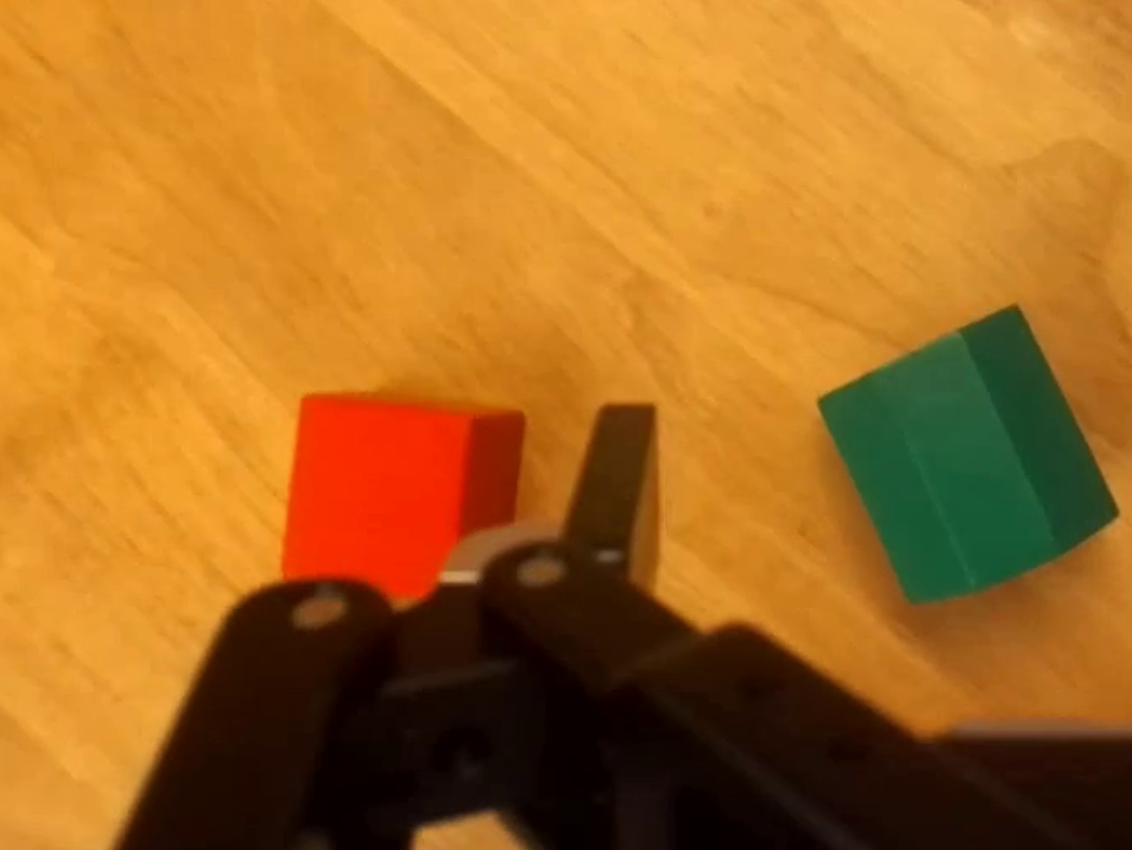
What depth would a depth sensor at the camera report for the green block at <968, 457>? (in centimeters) 19.3 centimeters
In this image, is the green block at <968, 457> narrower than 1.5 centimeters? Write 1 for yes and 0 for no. 0
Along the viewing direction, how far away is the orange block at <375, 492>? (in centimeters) 21.7 centimeters
